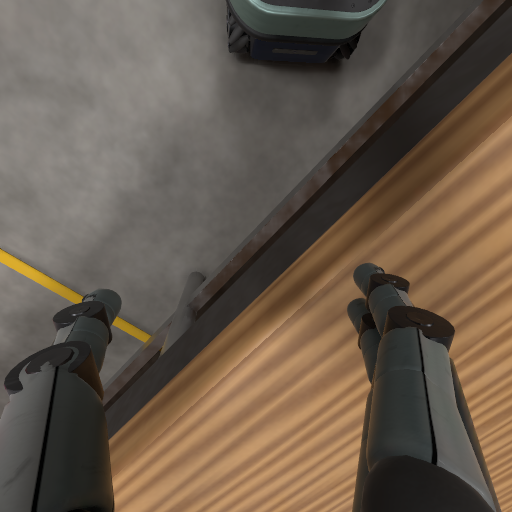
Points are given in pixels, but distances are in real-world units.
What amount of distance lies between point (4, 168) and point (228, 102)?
2.661 ft

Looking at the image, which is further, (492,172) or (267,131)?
(267,131)

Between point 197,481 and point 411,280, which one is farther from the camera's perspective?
point 197,481

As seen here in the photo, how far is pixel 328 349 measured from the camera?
183 mm

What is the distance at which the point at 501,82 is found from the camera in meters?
0.156

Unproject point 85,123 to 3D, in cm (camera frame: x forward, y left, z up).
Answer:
(73.3, 58.0, 45.1)

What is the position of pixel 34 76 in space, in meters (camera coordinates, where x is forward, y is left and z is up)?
(0.675, 0.694, 0.563)

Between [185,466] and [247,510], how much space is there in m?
0.120

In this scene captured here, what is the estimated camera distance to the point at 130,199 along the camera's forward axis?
2.733ft

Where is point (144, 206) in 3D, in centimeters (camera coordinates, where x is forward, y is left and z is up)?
(84.9, 43.9, 19.5)

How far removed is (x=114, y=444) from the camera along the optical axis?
23.8cm

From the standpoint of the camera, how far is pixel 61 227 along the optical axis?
0.835 m

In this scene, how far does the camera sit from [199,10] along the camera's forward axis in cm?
67.3

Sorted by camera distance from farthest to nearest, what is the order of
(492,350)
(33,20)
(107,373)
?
(107,373)
(33,20)
(492,350)

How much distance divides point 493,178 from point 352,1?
0.677 meters

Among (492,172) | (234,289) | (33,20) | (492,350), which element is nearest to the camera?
(492,172)

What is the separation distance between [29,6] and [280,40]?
73.2 centimetres

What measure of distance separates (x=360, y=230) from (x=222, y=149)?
78.4 centimetres

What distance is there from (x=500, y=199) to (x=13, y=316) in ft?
4.858

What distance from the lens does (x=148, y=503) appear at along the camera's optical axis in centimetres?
22.4

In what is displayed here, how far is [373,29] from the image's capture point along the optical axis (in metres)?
0.749

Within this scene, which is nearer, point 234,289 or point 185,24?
point 234,289

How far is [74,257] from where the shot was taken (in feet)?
2.888
